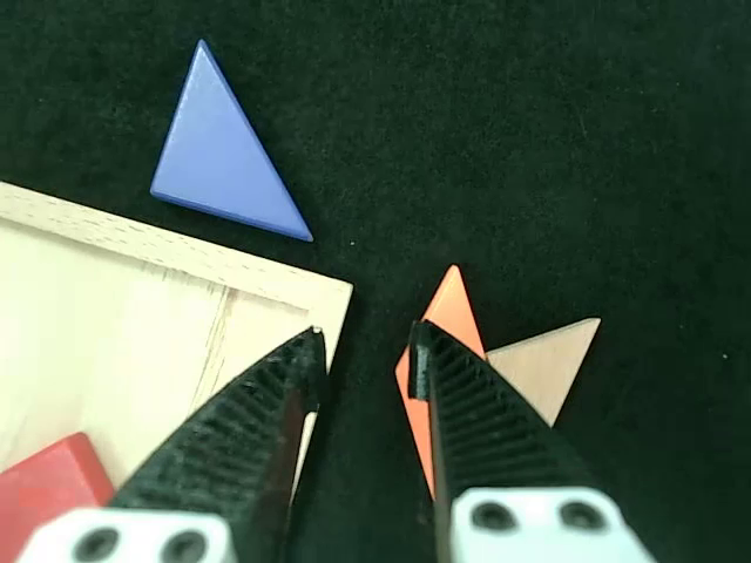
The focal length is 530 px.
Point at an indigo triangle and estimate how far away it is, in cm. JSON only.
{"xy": [224, 154], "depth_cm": 15.2}
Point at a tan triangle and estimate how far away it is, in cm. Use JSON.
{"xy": [546, 365], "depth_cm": 14.7}
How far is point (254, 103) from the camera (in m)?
0.160
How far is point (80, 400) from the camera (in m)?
0.150
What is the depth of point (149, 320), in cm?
15.3
